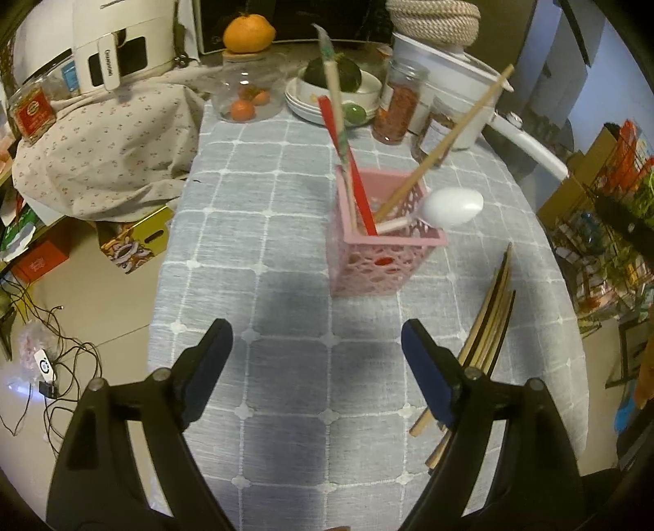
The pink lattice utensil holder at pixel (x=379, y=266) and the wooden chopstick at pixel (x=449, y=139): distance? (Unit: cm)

11.6 cm

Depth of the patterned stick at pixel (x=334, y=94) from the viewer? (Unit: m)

0.136 m

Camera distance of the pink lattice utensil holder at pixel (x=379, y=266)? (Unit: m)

0.192 m

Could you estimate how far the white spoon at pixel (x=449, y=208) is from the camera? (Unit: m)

0.156 m

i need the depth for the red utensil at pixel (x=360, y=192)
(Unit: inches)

7.7 in

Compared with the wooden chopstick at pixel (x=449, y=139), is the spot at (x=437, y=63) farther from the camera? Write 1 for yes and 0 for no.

1

